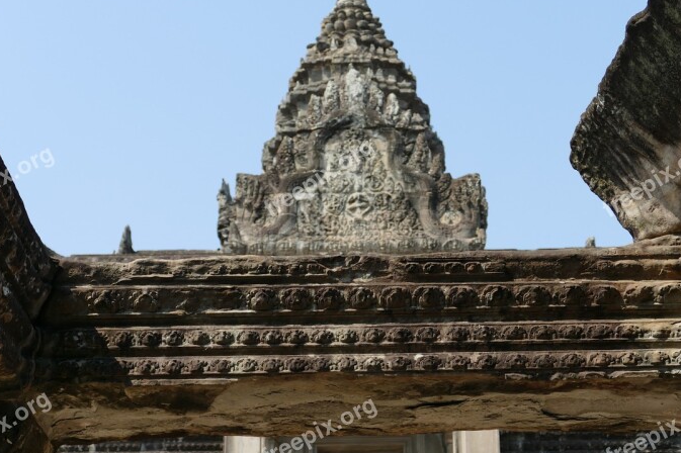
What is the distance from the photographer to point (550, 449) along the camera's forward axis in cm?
984

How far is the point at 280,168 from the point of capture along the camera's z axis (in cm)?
1138

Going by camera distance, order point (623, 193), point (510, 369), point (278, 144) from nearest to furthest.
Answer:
point (510, 369) < point (623, 193) < point (278, 144)

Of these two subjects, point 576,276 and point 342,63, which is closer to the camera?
point 576,276

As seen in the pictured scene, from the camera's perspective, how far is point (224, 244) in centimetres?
1104

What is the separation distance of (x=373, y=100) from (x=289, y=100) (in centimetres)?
151

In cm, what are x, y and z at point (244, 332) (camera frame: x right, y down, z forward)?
(-40, 44, 402)

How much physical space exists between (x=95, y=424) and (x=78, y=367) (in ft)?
1.35

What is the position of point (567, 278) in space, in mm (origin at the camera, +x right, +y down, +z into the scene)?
(966, 222, 4145)

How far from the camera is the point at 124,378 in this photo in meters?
4.00

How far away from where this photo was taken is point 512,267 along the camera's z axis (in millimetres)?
4129

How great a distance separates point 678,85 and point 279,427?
224cm

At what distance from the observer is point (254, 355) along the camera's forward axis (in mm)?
3998

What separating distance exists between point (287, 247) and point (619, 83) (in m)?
6.60

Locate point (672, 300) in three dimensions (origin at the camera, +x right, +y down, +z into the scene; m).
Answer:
(1.39, 0.31, 4.06)

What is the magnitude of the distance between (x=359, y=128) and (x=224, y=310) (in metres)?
7.70

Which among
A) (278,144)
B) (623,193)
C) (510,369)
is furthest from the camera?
(278,144)

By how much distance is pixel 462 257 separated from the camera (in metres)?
4.14

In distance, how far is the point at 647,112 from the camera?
4.22m

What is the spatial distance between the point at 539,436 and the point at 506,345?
627 cm

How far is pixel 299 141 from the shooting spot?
1164 centimetres

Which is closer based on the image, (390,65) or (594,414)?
(594,414)
